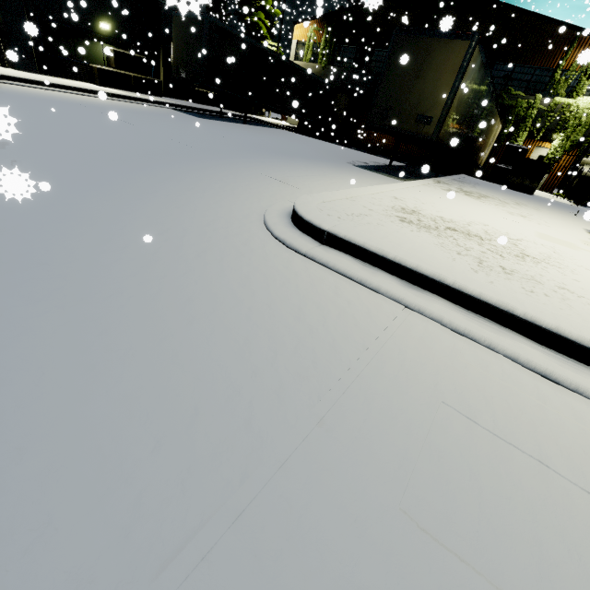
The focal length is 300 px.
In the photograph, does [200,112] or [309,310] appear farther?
[200,112]

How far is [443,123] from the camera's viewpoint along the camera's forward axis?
9.63 metres

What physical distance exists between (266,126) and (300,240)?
1974cm

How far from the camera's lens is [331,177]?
8.41 m

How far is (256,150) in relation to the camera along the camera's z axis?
9.88 metres

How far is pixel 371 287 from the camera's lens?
121 inches

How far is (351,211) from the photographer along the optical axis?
4.55m

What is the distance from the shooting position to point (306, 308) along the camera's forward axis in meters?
2.57

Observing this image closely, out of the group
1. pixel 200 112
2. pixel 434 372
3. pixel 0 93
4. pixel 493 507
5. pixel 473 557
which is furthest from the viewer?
pixel 200 112

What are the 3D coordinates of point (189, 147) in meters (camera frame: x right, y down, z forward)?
(-2.85, -4.00, 7.98)

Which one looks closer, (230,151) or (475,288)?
(475,288)

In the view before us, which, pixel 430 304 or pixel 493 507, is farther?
pixel 430 304

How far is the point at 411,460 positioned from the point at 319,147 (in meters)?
15.8

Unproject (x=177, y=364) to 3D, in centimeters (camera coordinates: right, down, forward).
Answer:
(-71, 42, 179)

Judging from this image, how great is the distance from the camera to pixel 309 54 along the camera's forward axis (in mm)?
26188

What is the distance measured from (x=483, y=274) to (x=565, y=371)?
1.33 meters

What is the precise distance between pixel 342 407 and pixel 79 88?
1874cm

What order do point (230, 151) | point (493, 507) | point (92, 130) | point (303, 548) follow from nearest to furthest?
point (303, 548) → point (493, 507) → point (92, 130) → point (230, 151)

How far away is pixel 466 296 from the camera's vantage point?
293 cm

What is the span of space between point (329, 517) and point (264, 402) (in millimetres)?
632

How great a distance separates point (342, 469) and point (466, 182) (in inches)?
562

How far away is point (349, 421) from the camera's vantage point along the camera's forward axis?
170 centimetres

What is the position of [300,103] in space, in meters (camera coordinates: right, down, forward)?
(0.36, -13.57, 20.92)
